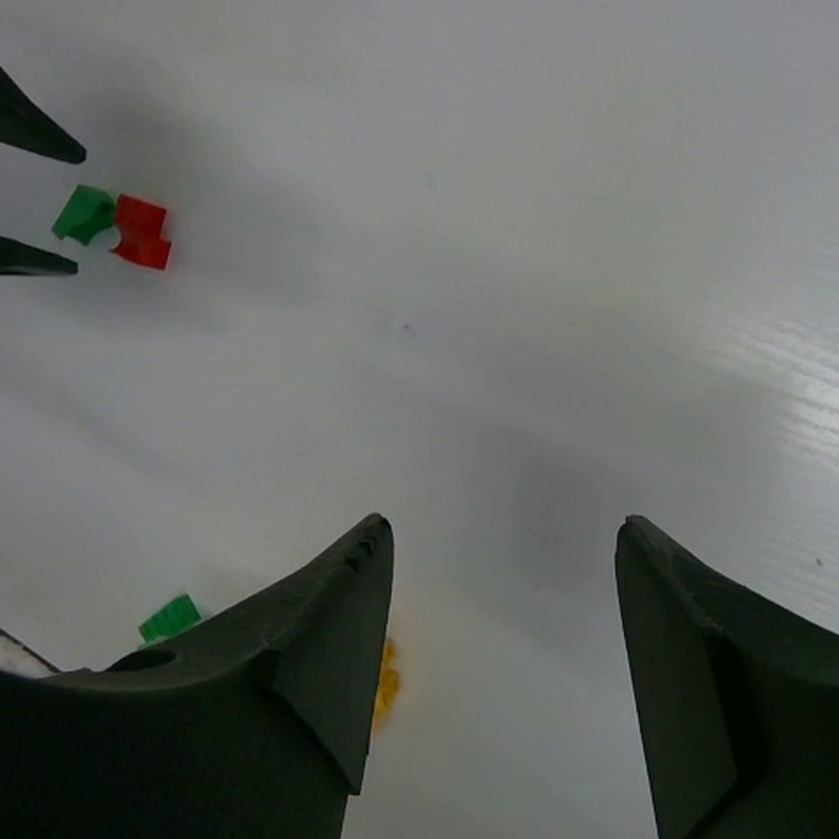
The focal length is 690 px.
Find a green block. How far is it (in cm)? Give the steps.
Location: (86, 217)
Opposite edges: (74, 239), (103, 191)
Size in the image = √((103 - 74)² + (239 - 191)²) = 56 px
Actual size ≈ 3.0 cm
Distance from the camera = focal length · actual size / size in the image = 690 · 3.0 / 56 = 37.0 cm
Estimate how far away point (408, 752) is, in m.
0.326
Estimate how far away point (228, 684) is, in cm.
6.4
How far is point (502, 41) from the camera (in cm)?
29.9
